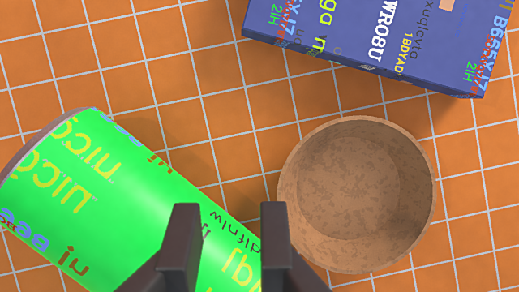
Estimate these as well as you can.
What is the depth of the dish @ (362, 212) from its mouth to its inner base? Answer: 1.8 centimetres
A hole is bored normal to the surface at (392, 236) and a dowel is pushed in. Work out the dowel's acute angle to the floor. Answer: 31°
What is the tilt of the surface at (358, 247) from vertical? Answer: 31°
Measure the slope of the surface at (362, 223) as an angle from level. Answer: 0°
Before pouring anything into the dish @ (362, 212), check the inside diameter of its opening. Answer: 7.9 centimetres
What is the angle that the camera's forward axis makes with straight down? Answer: 7°
